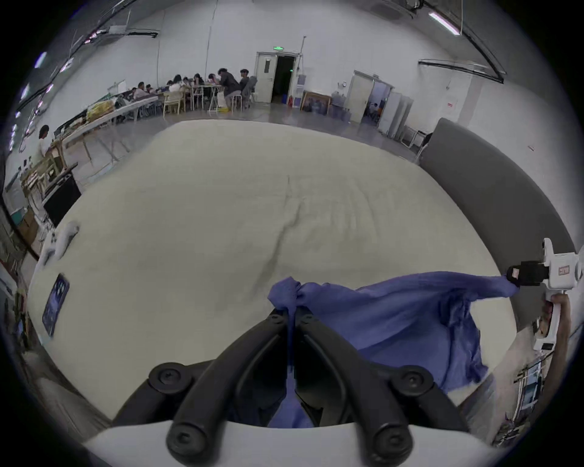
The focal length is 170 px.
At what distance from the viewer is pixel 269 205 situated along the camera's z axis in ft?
1.39

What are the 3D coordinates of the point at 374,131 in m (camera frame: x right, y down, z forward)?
(3.183, -3.972, 5.390)

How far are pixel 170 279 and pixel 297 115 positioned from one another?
5.39m

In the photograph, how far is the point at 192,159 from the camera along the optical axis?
21.19 inches

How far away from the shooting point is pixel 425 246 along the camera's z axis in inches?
17.11

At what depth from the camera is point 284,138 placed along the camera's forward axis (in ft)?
2.67

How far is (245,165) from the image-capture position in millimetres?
548

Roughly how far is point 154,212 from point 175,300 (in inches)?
9.96

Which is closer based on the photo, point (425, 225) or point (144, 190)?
point (144, 190)

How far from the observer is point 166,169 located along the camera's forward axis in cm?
47.8

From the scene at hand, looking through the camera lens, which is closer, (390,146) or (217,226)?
(217,226)

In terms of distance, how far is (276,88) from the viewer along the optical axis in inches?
202.19

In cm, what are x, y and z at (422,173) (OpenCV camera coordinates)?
(96.1, -44.9, 99.2)

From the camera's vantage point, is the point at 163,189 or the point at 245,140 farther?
the point at 245,140

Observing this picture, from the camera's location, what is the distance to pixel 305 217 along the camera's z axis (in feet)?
1.36

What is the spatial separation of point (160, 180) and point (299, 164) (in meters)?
0.49

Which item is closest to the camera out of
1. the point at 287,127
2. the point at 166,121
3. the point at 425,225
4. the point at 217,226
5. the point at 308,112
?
the point at 217,226

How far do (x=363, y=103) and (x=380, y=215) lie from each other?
733.2 cm

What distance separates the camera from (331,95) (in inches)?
193.26

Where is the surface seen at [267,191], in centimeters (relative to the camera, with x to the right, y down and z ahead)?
(-6.7, -11.9, 46.4)

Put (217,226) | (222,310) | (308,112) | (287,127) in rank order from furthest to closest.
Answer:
(308,112) → (287,127) → (217,226) → (222,310)

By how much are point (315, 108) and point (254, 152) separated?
6.04 metres

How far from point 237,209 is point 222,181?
0.465 feet
